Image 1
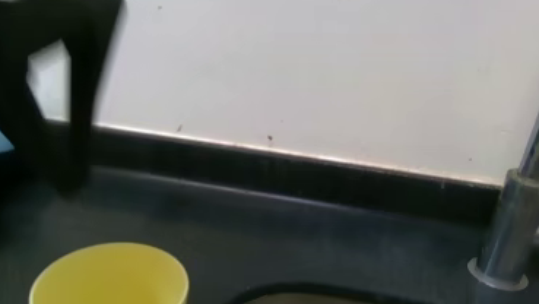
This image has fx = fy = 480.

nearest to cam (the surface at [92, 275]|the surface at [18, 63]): the surface at [18, 63]
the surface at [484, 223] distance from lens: 46.9cm
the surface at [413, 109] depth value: 46.6cm
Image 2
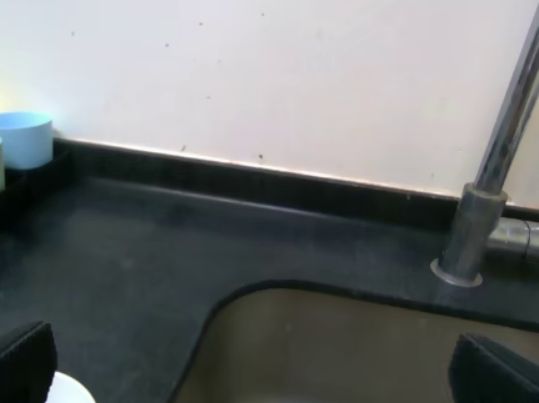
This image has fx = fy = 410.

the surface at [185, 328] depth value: 30.8cm
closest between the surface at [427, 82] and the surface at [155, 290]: the surface at [155, 290]
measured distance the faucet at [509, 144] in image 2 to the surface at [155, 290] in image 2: 32.3cm
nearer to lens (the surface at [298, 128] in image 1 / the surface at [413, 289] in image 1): the surface at [413, 289] in image 1
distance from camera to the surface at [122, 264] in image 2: 37.4cm
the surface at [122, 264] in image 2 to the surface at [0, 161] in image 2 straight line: 17.3cm
